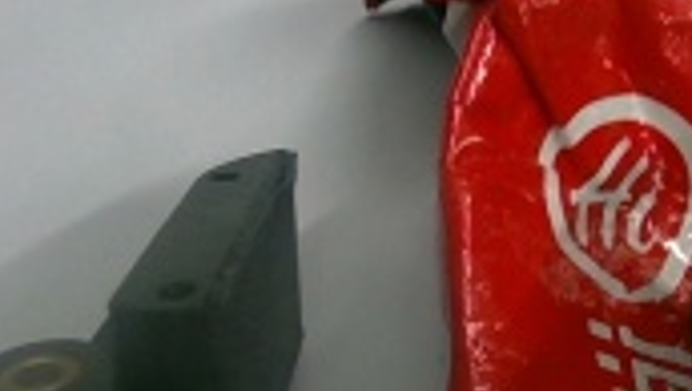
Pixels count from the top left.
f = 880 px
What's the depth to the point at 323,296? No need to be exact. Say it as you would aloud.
Eleven centimetres.

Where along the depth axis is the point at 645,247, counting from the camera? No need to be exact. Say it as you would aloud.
Nine centimetres.

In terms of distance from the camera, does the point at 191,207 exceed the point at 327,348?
No.

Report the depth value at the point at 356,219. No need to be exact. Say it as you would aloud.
Twelve centimetres.

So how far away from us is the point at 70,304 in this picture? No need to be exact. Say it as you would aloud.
Eleven centimetres.

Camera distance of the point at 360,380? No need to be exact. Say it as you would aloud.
Eleven centimetres.

